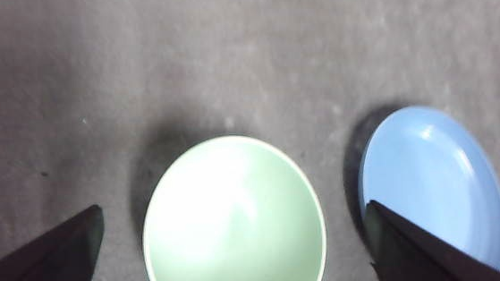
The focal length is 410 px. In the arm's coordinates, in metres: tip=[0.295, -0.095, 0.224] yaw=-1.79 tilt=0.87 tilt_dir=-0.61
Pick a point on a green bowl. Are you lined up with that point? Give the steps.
Green bowl: at (234, 234)
Spot straight below the gripper: (122, 265)
Offset right in the image ≈ 0.088 m
Offset up in the image ≈ 0.026 m
Image right, in the arm's axes = (cos(yaw), sin(yaw)) = (cos(-1.79), sin(-1.79)) = (-0.217, -0.976)
Image up, in the arm's axes = (-sin(yaw), cos(yaw)) = (0.976, -0.217)
Move = offset right · image right + offset up · image up = 0.088 · (-0.217, -0.976) + 0.026 · (0.976, -0.217) = (0.006, -0.092) m
Target = tip + move = (0.295, -0.095) + (0.006, -0.092) = (0.301, -0.187) m
Length of the move = √(0.006² + (-0.092)²) = 0.092 m
Lined up (within 0.02 m)? 0.092 ≥ 0.02, so no
